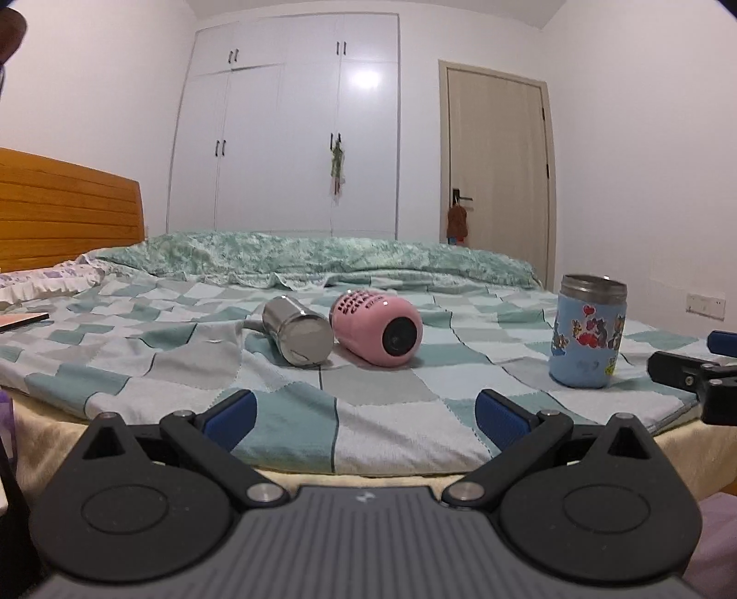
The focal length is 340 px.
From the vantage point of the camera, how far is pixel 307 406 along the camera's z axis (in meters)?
0.251

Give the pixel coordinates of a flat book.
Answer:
(21, 320)

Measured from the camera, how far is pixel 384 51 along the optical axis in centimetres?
205.5

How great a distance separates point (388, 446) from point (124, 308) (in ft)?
2.264

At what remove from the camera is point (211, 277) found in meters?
1.024

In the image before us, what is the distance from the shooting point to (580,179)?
1930mm

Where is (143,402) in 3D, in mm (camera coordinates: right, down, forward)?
(-183, 77, 229)

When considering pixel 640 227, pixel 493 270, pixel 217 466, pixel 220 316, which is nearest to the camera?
pixel 217 466

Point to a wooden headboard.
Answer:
(65, 212)

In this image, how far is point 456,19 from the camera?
200.4 cm

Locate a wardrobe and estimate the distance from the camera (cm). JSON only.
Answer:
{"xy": [286, 138], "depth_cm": 215.5}

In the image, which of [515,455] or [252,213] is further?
[252,213]

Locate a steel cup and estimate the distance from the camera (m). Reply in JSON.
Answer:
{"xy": [298, 337], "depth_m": 0.362}

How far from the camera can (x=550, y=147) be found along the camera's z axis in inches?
85.74

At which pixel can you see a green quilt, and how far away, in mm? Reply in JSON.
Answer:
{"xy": [300, 256], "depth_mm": 1176}

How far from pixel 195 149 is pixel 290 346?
247.8 centimetres

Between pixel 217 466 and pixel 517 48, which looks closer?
pixel 217 466

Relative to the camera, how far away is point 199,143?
214.2cm

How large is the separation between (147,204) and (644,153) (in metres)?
3.093

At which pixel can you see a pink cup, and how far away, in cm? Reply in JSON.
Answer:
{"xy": [378, 330], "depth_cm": 36.2}

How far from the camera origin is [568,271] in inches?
85.12

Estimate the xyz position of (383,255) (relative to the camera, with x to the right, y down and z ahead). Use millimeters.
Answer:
(49, -172, 1142)

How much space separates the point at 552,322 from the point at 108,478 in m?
0.676
